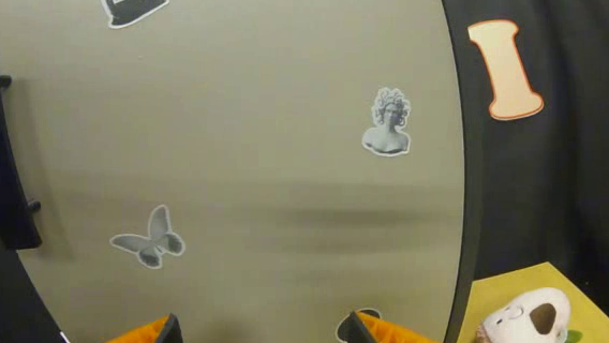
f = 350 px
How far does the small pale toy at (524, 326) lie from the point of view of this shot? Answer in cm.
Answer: About 38.2 centimeters.
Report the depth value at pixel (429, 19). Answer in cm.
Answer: About 20.6 centimeters.
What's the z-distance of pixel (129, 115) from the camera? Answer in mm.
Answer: About 179 millimeters.
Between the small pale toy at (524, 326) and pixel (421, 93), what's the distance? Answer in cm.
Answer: About 44.1 centimeters.
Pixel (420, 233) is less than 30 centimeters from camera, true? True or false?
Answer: True.
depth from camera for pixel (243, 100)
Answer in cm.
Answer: About 19.2 centimeters.
